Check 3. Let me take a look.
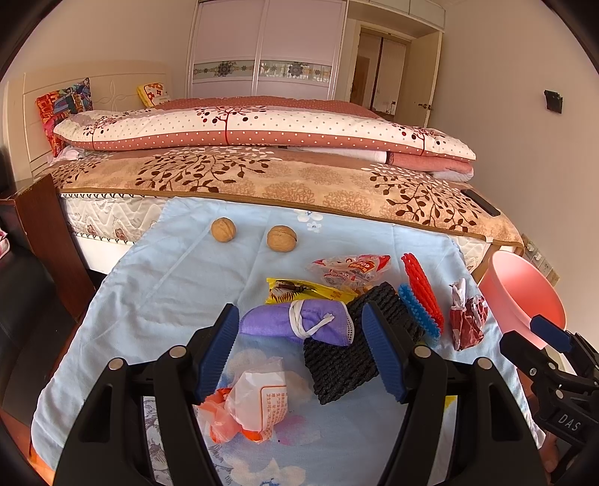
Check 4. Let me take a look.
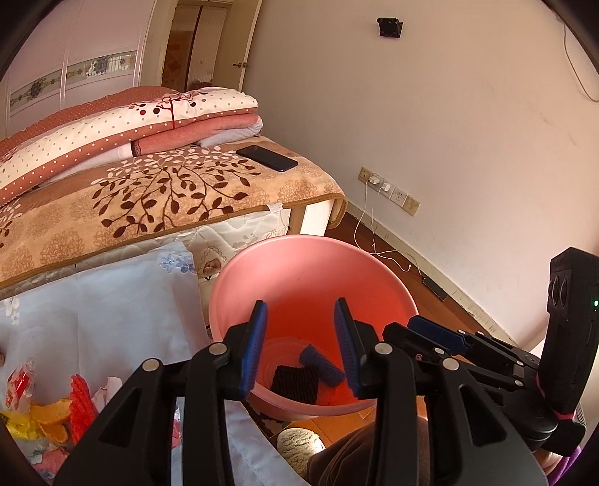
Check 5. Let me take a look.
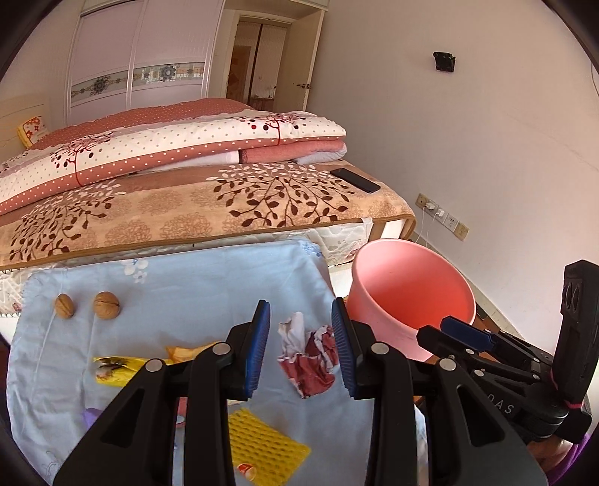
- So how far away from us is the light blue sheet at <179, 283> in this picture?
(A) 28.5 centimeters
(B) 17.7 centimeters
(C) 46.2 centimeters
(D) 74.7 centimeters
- A
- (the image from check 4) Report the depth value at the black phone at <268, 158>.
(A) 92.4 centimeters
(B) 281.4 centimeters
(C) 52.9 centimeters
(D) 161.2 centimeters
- C
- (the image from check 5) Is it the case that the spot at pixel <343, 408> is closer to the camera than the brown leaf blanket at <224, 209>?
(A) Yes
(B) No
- A
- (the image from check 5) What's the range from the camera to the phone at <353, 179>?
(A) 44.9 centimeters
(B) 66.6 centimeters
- B
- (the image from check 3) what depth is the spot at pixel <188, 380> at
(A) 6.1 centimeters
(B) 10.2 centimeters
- A
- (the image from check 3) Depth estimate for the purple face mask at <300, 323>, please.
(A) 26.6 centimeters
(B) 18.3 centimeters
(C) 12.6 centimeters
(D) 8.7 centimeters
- B
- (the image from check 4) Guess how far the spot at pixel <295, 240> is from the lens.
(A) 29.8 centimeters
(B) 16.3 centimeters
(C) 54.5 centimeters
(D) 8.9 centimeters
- A
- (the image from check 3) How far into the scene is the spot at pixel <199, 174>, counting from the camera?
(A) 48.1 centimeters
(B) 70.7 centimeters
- A
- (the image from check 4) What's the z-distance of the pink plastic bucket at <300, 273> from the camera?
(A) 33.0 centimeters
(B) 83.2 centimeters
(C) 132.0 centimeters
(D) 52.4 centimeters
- A
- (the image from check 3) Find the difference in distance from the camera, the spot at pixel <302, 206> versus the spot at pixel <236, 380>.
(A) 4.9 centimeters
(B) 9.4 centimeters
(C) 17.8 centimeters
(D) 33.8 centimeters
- D
